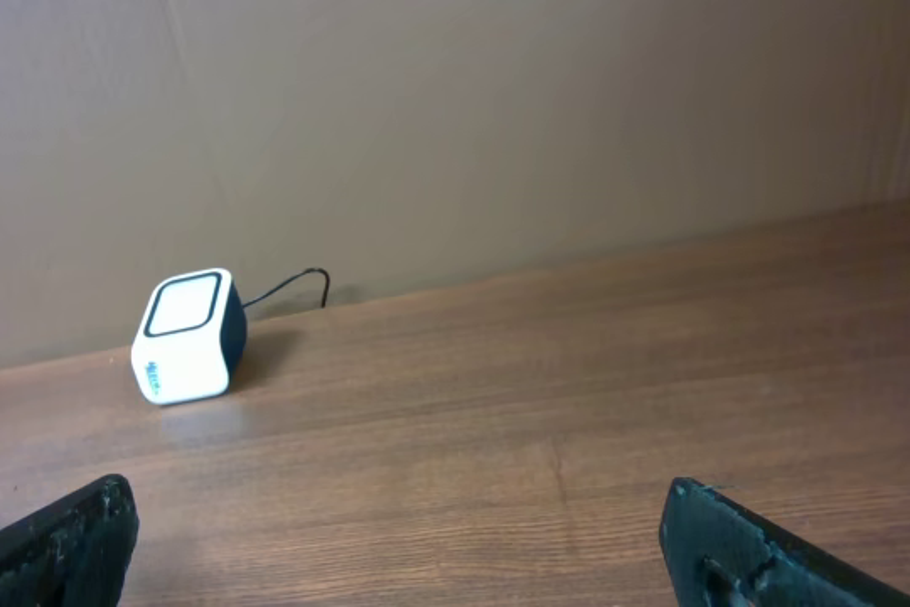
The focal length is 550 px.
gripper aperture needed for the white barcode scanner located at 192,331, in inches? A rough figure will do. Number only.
4
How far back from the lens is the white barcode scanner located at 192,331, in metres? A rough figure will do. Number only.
0.51
